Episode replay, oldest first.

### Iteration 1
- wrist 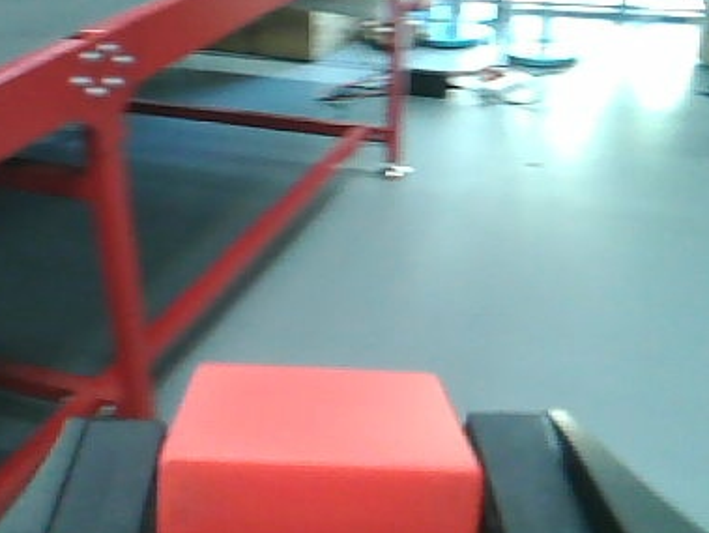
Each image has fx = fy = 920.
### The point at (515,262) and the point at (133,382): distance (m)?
~1.05 m


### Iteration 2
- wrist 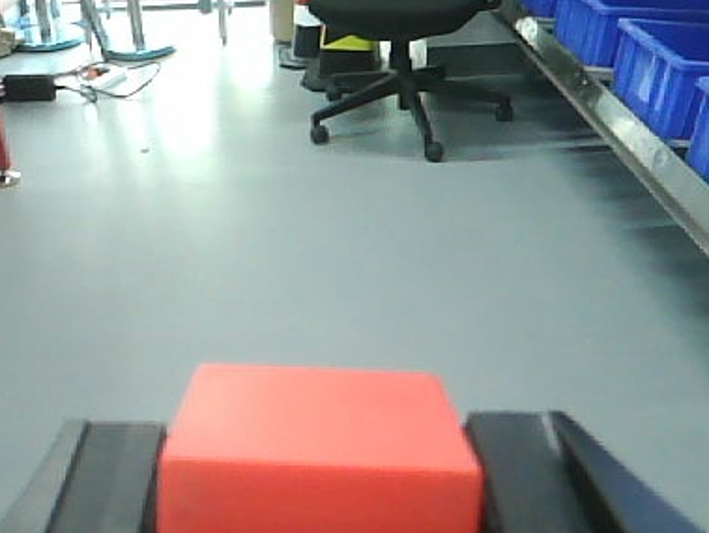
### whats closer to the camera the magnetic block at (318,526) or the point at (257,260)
The magnetic block at (318,526)

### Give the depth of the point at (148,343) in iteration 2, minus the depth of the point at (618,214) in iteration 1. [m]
-0.54 m

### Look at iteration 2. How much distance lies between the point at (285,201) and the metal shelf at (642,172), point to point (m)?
~0.95 m

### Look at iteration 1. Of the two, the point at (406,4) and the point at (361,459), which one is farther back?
The point at (406,4)

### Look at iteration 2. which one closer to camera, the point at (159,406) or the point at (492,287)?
The point at (159,406)

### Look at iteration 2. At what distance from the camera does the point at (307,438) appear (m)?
~0.09 m

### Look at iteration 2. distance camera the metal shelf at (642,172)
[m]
~1.87 m

